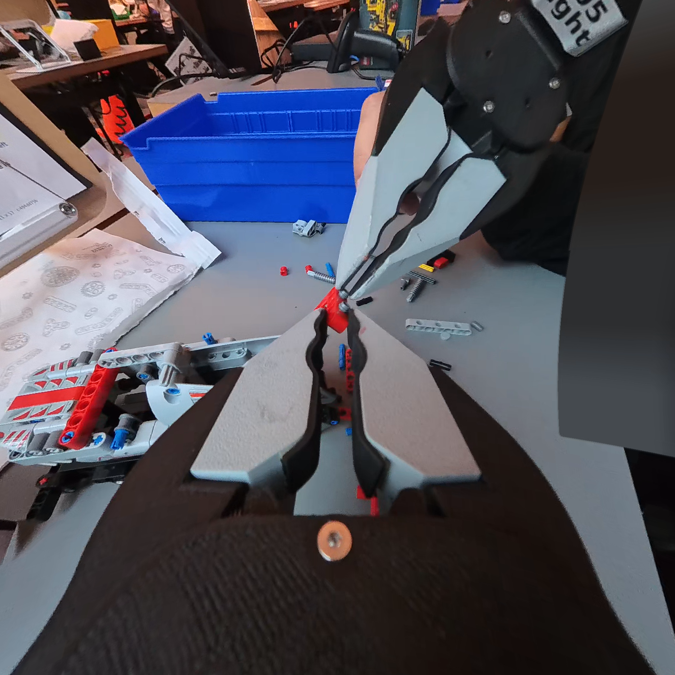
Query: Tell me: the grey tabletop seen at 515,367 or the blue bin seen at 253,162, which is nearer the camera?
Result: The grey tabletop
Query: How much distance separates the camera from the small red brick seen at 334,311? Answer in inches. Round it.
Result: 6 in
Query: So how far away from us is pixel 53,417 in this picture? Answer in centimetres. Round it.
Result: 14 cm
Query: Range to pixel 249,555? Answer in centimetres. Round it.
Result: 5 cm
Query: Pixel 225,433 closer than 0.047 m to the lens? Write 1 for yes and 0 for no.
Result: 0
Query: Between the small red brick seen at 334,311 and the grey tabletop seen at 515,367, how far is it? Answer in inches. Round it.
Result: 7 in
